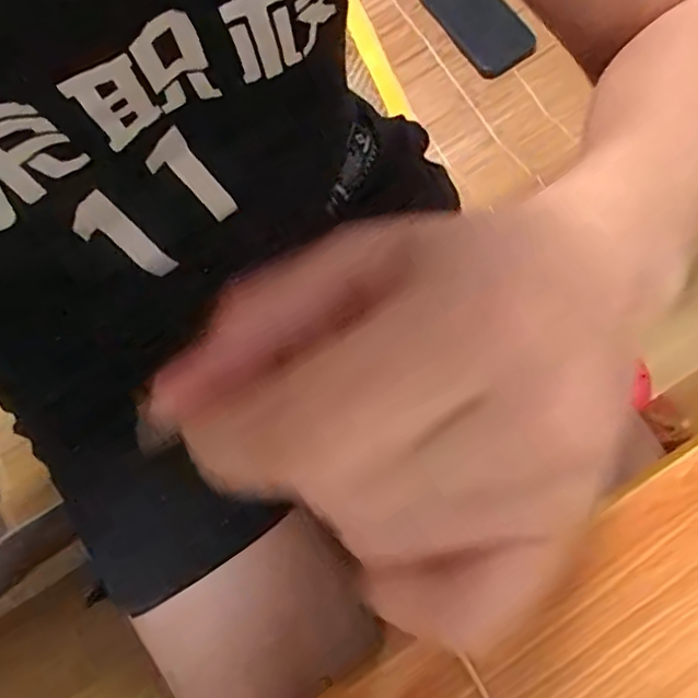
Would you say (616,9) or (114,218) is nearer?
(616,9)

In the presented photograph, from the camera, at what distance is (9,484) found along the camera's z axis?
25.10 inches

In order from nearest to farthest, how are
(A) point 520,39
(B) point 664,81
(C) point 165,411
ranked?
(C) point 165,411 → (B) point 664,81 → (A) point 520,39

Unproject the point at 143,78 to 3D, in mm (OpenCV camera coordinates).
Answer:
(-94, -124, 296)

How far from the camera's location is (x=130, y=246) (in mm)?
389

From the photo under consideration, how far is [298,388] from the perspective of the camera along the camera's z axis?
11.4cm

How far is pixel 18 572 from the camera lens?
1.970ft

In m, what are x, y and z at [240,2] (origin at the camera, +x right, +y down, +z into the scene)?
(-0.047, -0.151, 0.280)

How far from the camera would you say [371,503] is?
0.13 m

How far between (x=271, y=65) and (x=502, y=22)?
51.1 centimetres

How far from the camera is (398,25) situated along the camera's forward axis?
738 millimetres

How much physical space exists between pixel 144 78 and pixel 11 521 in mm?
491

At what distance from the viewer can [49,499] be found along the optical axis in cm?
64.2

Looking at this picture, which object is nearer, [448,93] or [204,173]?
[204,173]

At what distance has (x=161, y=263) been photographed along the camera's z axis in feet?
1.31

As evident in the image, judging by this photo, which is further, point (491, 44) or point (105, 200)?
point (491, 44)

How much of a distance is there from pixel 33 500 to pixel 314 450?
2.022 feet

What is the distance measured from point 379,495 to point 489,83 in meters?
0.70

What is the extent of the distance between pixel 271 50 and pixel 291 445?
25.9 centimetres

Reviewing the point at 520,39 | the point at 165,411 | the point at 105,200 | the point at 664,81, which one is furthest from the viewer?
the point at 520,39

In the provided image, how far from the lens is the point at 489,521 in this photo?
0.13 metres

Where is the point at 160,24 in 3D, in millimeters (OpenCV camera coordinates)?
(-80, -138, 276)

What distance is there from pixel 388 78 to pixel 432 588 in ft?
1.97
